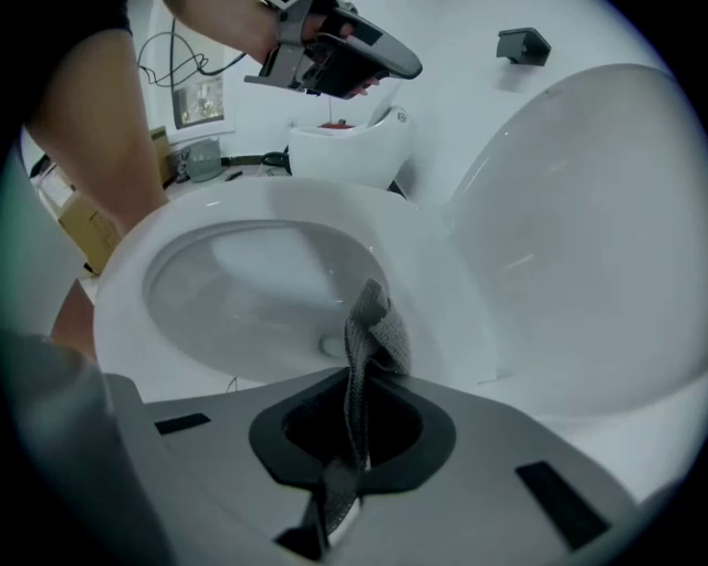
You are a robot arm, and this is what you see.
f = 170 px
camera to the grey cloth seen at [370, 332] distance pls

108mm

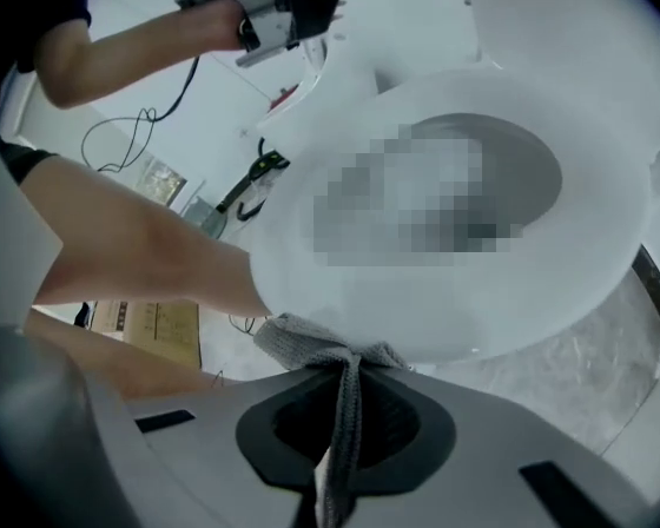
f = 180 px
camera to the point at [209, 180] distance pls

1429mm

